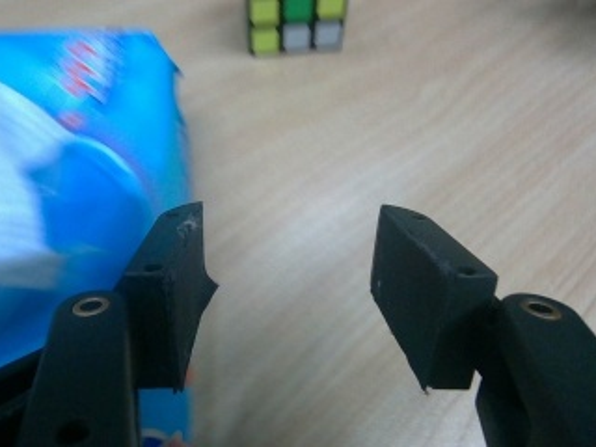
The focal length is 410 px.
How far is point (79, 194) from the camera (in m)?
0.127
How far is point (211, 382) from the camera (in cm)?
14.8
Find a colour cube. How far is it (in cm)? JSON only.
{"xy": [293, 25], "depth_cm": 23.9}
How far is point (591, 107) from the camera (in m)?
0.225
